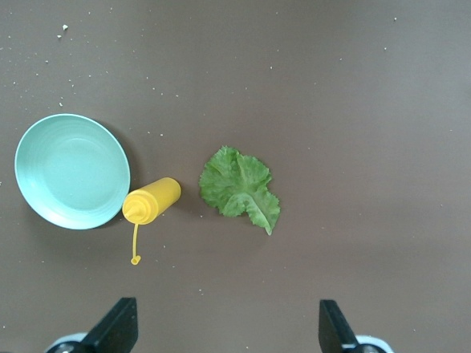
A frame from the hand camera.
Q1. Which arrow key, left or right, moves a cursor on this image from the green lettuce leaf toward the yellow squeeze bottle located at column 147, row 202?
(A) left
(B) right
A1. A

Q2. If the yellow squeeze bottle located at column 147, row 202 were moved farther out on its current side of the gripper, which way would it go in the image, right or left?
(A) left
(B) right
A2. A

